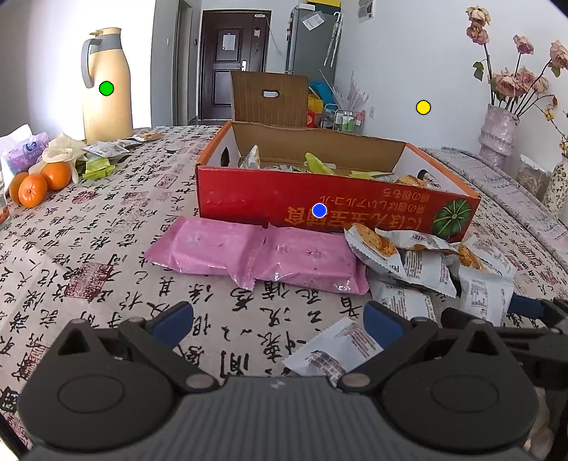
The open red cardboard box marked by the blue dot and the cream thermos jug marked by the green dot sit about 58.2 cm from each other.
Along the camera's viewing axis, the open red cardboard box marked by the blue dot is 25.5 cm out.
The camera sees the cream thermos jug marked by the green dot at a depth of 45.7 cm.
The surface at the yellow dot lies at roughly 119.2 cm from the camera.
